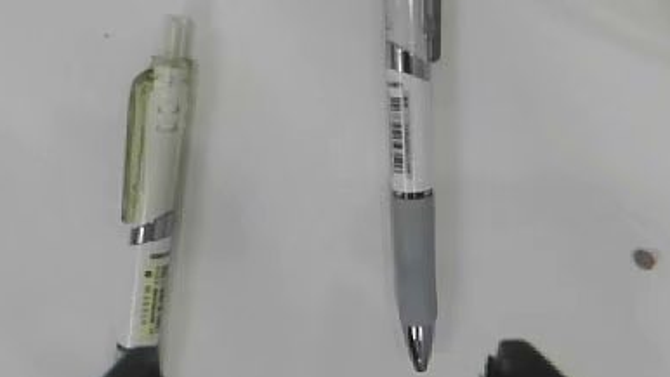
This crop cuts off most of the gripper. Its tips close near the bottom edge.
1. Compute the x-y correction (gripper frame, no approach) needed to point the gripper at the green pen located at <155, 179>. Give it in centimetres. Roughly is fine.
left: 4, down: 2
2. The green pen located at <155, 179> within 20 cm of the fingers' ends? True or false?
True
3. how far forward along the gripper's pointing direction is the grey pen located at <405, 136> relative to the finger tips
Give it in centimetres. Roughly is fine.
11
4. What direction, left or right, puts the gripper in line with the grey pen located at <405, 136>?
right
